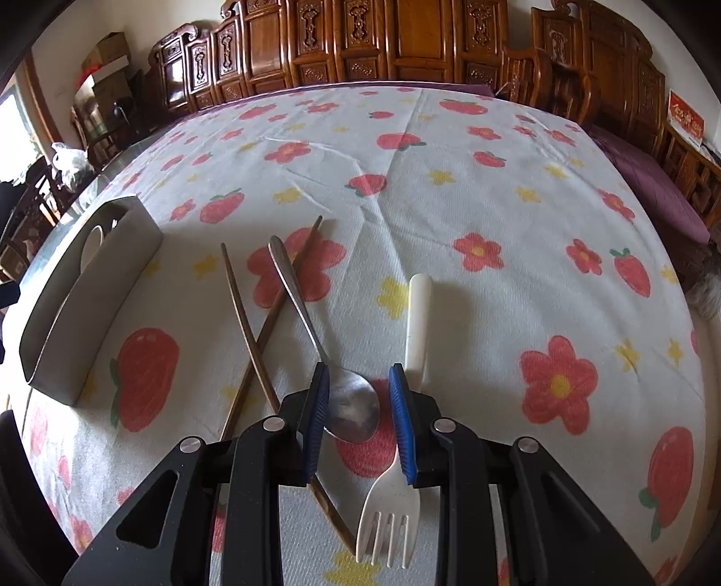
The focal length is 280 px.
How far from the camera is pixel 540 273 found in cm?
15.6

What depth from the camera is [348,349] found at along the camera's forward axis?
14.4 centimetres

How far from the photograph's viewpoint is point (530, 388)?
120 millimetres

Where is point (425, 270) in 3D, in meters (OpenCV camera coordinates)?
(0.041, -0.021, 0.167)

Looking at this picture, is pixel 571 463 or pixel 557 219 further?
pixel 557 219

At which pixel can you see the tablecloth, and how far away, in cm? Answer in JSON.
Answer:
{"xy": [450, 203], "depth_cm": 20.0}

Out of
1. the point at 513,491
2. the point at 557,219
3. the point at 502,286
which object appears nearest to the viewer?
the point at 513,491

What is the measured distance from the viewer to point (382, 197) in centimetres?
21.0

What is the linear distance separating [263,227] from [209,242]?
5.2cm

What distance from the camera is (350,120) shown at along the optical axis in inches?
12.55

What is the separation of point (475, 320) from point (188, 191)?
1.099ft

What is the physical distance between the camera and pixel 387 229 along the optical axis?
18.9cm

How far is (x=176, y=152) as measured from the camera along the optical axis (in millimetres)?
388

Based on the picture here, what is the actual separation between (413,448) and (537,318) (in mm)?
117

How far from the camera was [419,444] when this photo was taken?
0.073 m

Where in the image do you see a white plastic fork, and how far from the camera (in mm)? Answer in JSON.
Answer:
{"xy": [395, 497], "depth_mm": 100}

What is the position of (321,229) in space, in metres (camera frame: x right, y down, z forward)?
(-0.027, -0.054, 0.196)

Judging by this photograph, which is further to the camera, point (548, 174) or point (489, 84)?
point (489, 84)

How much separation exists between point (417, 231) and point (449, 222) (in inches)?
1.08

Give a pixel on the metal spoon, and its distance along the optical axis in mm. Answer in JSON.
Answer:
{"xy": [354, 408], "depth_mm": 122}
